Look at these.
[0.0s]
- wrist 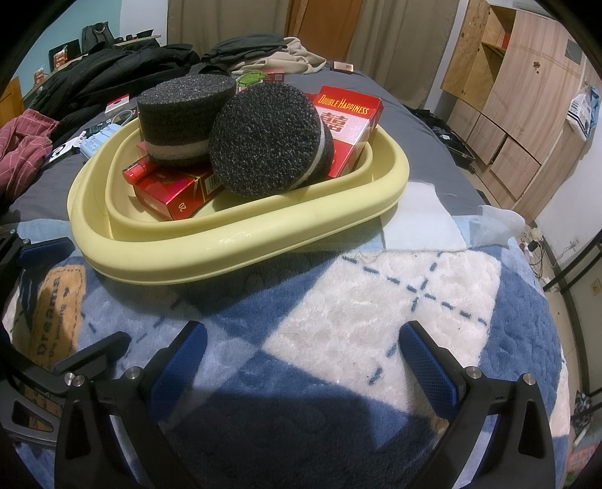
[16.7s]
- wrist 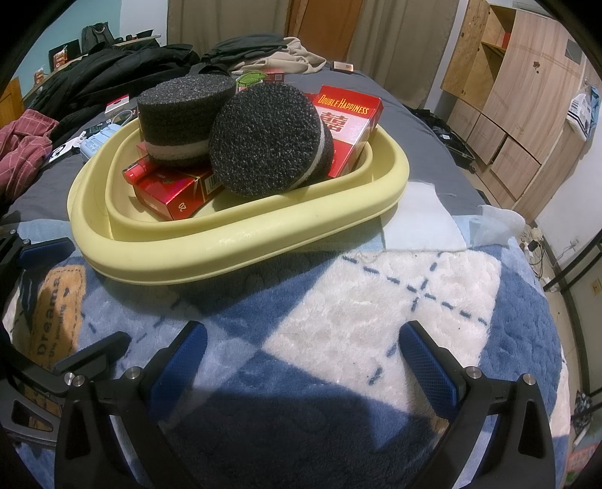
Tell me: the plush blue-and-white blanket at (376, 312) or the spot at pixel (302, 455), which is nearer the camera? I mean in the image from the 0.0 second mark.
The spot at pixel (302, 455)

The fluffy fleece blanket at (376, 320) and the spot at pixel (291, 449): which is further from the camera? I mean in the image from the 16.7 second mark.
The fluffy fleece blanket at (376, 320)

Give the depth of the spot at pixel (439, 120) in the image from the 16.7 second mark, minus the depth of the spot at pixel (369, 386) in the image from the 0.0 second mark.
54.7 inches

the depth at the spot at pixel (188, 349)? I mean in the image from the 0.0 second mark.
~3.4 inches

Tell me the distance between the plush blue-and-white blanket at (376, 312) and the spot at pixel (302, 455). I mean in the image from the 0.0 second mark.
~3.4 inches

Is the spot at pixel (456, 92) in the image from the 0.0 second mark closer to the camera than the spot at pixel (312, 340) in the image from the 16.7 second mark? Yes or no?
No

